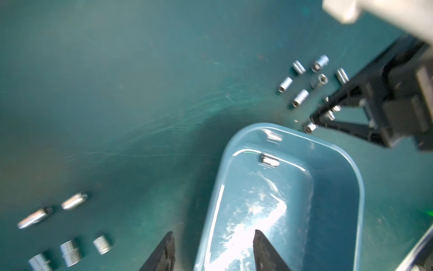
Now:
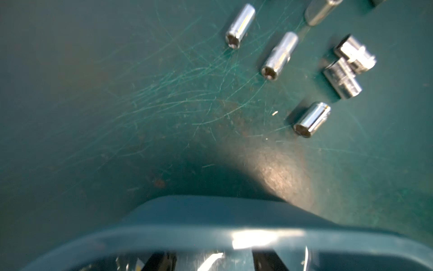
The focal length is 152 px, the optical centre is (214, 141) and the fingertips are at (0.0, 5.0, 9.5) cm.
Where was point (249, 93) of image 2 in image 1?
[285, 111]
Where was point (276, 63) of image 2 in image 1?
[298, 100]
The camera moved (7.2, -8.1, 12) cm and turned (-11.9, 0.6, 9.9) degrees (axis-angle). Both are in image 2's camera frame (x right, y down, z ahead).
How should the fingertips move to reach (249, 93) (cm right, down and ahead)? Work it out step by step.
Same point in image 1: (285, 111)
Lens distortion: small
With the camera's turn undone = (285, 111) rotated by (11.9, -0.6, -9.9) degrees = (279, 64)
Shift in x = 279 − 249 = 30 px
Pixels from centre = 279 − 214 = 65 px
Depth = (focal length × move right − pixels from centre × move ahead) / shift = (152 × 7.2 − 65 × 12) / 30 = (1094.4 − 780) / 30 = 314.4 / 30 = 10.5 cm
Right of the camera ≈ 2.4 cm
Down from the camera ≈ -3.1 cm
From the fingertips = (right, down, depth) − fingertips = (2.4, -3.1, 10.5) − (0.0, 5.0, 9.5) = (2.4, -8.1, 1.0) cm
If I closed now, would that point be between the fingertips? no
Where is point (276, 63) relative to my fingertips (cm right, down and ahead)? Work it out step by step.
Same point in image 1: (298, 100)
Lens distortion: small
With the camera's turn undone = (298, 100) rotated by (11.9, -0.6, -9.9) degrees = (292, 48)
Shift in x = 292 − 276 = 16 px
Pixels from centre = 292 − 214 = 78 px
Depth = (focal length × move right − pixels from centre × move ahead) / shift = (152 × 7.2 − 78 × 12) / 16 = (1094.4 − 936) / 16 = 158.4 / 16 = 9.9 cm
Right of the camera ≈ 4.1 cm
Down from the camera ≈ -4.7 cm
From the fingertips = (right, down, depth) − fingertips = (4.1, -4.7, 9.9) − (0.0, 5.0, 9.5) = (4.1, -9.7, 0.4) cm
If I closed now, would that point be between the fingertips? no
